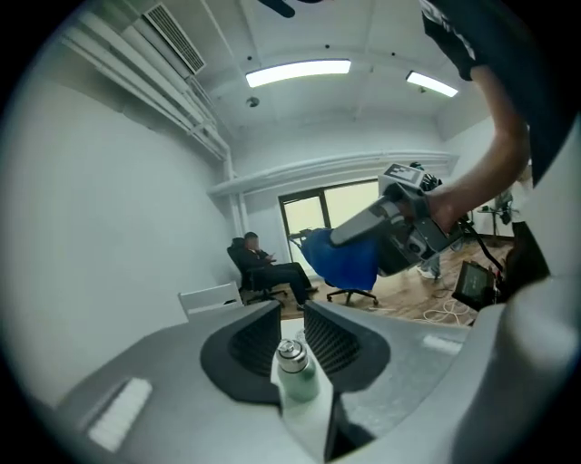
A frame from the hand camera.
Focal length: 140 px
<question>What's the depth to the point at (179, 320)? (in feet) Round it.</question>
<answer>4 ft.</answer>
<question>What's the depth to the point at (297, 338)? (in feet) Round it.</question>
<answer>1 ft.</answer>
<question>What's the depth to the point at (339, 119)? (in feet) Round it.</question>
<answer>7 ft.</answer>
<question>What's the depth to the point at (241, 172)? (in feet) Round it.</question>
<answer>8 ft.</answer>
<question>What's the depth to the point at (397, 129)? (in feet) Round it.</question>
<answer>7 ft.</answer>
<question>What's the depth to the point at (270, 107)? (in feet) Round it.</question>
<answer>6 ft.</answer>
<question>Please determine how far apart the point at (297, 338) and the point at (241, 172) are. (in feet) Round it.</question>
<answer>9 ft.</answer>
